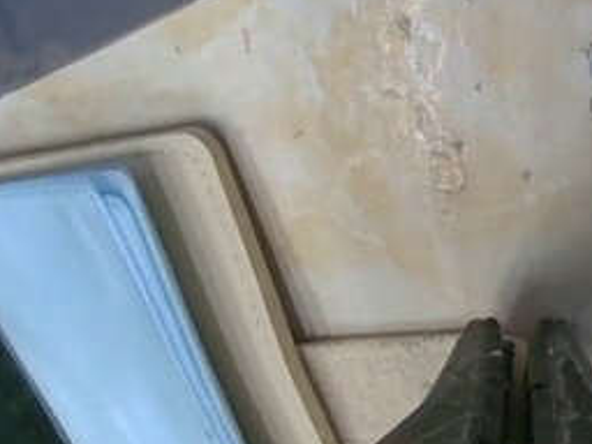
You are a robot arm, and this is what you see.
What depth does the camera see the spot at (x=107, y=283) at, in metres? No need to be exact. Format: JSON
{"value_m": 0.19}

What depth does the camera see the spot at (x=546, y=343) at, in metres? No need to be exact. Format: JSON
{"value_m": 0.13}

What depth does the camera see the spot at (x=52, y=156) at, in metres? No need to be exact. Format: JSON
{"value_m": 0.19}

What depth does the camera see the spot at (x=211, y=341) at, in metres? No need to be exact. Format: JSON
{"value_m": 0.18}

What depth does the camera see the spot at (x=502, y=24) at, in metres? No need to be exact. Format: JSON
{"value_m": 0.13}

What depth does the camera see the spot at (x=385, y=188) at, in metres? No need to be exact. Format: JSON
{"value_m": 0.15}

